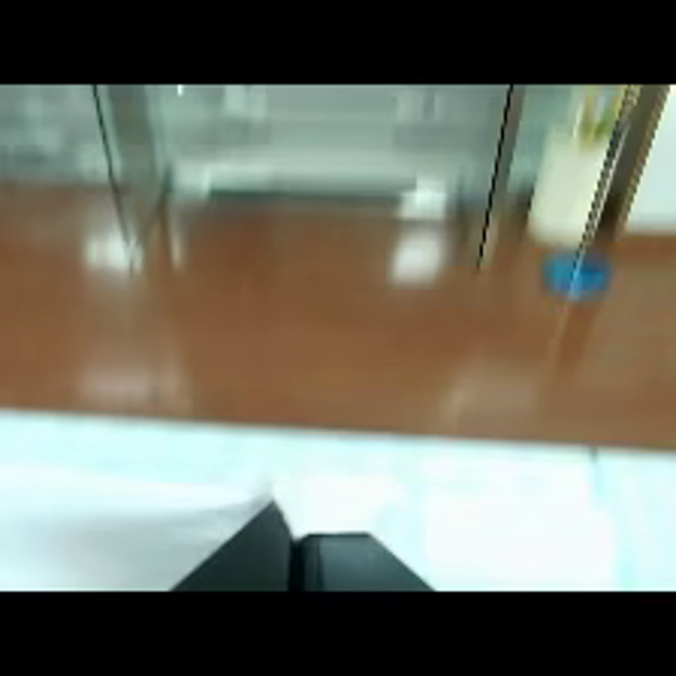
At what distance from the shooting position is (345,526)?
170 mm

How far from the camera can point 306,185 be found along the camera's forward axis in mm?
1291

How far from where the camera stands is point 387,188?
4.171 ft

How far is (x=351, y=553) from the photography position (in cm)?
15.0
